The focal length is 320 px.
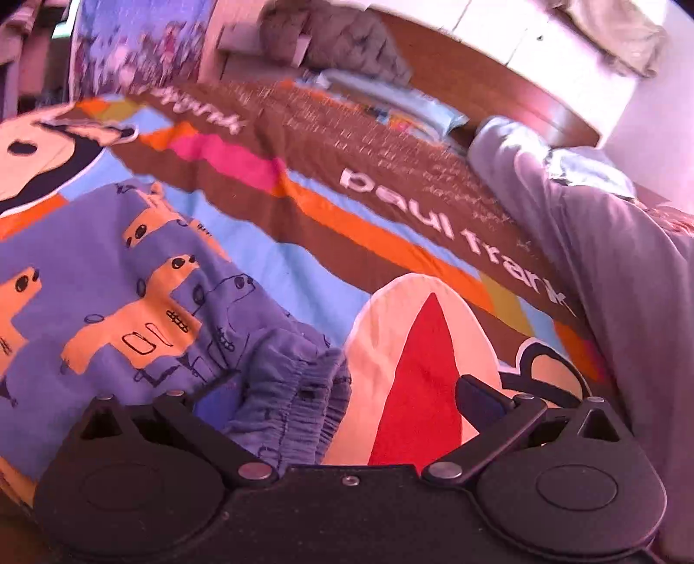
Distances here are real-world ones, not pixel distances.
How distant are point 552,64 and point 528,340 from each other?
1858mm

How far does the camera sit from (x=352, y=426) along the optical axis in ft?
0.538

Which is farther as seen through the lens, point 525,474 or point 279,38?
point 279,38

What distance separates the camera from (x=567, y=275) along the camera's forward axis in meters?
0.485

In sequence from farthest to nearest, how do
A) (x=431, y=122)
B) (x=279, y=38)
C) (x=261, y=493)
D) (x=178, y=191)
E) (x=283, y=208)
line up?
1. (x=431, y=122)
2. (x=279, y=38)
3. (x=283, y=208)
4. (x=178, y=191)
5. (x=261, y=493)

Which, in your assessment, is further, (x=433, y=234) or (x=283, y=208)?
(x=433, y=234)

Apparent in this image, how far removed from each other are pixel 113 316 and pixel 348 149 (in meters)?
0.521

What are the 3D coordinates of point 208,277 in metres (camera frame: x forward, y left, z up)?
(0.156, 0.072, 0.012)

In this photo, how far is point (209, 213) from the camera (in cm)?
24.4

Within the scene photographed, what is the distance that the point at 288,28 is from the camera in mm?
942

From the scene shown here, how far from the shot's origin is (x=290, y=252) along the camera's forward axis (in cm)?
25.2

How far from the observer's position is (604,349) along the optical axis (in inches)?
13.77

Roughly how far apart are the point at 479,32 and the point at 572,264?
1606 mm

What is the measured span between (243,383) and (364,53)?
5.006ft

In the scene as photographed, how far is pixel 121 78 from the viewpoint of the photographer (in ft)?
2.043

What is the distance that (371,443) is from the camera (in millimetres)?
162

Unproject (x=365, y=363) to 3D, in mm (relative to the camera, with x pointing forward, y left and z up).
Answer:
(203, -9, -39)

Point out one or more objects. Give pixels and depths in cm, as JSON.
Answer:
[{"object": "gathered waistband", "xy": [295, 390], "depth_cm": 13.3}, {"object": "pants", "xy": [108, 295], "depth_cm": 13.4}]
